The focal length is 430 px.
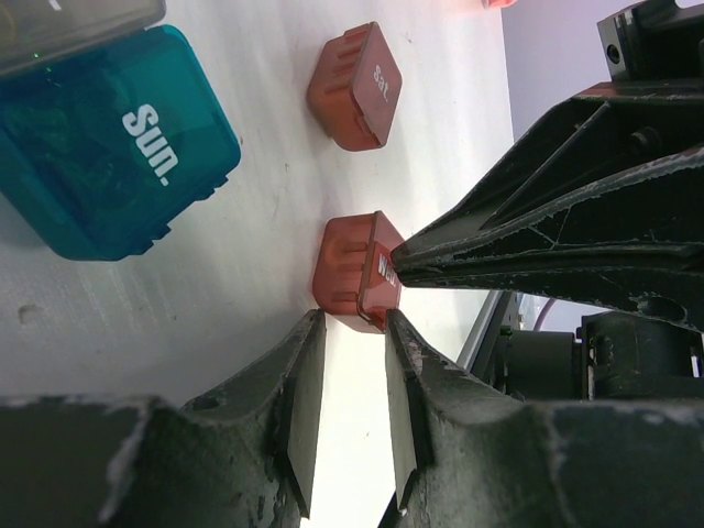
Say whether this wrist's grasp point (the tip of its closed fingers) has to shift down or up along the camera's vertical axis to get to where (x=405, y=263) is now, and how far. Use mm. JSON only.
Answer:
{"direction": "up", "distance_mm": 19}

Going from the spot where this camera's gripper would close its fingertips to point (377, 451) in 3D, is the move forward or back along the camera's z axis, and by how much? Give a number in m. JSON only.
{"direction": "forward", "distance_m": 0.042}

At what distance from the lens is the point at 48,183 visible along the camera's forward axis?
6.0 cm

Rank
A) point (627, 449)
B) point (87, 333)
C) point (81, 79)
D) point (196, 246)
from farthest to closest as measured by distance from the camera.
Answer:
point (196, 246) > point (87, 333) > point (81, 79) > point (627, 449)

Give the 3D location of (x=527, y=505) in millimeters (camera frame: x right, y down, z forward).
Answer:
(14, 20, 35)

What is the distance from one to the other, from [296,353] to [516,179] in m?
0.095

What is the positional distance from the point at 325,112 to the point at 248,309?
0.072m

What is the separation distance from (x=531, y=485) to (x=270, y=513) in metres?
0.050

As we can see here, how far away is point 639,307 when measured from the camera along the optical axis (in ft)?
0.334

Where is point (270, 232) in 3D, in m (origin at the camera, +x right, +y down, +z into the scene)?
(-0.027, -0.010, 0.133)

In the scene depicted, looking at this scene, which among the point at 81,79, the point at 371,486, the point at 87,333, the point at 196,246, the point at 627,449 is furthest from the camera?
the point at 371,486

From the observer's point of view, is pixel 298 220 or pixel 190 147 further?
pixel 298 220

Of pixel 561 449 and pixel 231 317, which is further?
pixel 231 317

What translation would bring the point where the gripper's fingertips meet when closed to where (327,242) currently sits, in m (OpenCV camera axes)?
(-0.009, -0.027, 0.005)

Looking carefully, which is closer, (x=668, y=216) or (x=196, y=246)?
(x=668, y=216)

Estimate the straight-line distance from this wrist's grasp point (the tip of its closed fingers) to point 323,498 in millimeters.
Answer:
67

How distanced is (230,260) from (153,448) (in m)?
0.089

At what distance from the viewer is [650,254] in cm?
9.3

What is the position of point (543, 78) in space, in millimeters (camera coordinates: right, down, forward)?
(236, -236, 543)

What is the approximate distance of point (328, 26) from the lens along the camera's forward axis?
0.165 meters

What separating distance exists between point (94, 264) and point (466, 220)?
0.349ft

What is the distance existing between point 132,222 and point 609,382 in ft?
1.067

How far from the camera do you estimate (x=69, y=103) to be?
0.202 ft

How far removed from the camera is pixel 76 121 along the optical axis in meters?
0.062

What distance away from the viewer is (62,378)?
0.080 metres

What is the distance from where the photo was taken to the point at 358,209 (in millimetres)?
182

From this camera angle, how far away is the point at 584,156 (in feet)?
0.396
